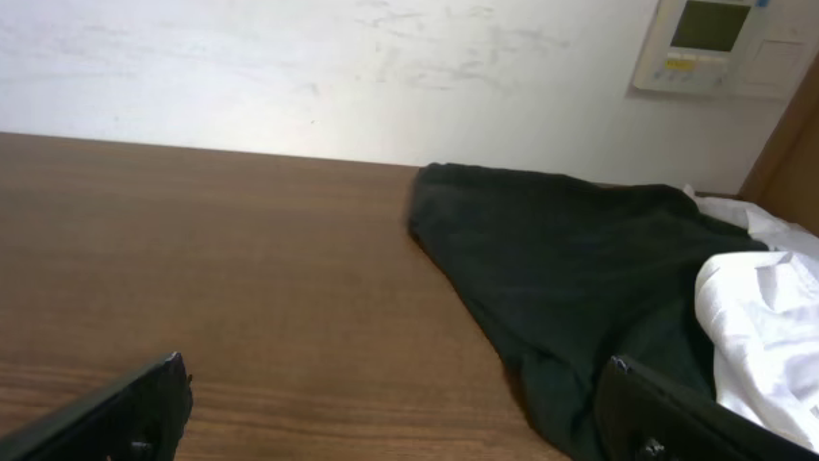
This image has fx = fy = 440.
Need to know: does aligning with the black garment at (x=569, y=257) require a leftward move of the jaws?
=> no
